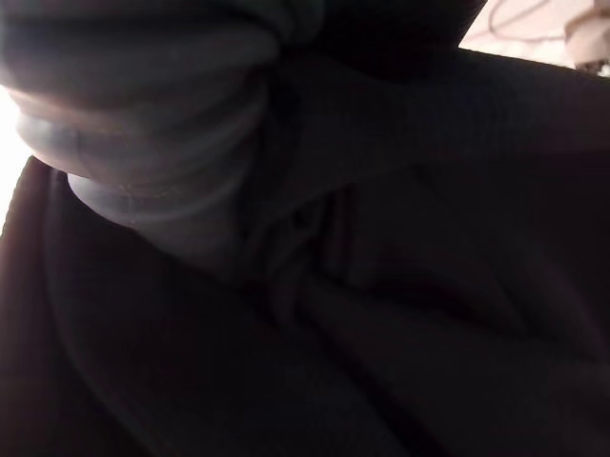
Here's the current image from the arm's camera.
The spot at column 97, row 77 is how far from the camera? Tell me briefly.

About 42 millimetres from the camera.

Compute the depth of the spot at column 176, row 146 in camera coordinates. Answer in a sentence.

The depth is 54 millimetres.

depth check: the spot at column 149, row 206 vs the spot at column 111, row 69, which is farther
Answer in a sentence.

The spot at column 149, row 206 is the farther one.

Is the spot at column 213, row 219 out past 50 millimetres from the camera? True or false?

True

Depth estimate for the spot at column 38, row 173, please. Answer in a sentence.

The camera is 72 millimetres from the spot at column 38, row 173.

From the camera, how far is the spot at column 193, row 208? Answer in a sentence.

That's 64 millimetres.

